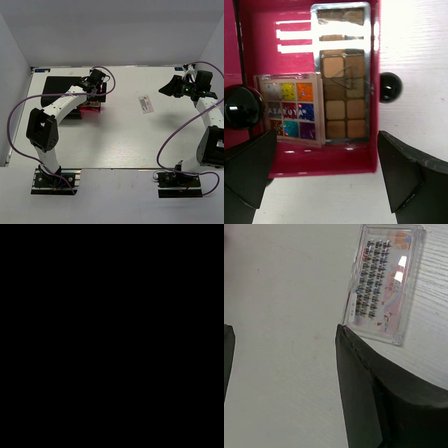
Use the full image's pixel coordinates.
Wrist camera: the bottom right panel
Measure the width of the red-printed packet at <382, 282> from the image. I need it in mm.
67 millimeters
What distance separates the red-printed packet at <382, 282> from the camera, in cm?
32.6 centimeters
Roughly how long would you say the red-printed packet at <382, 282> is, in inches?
4.7 inches
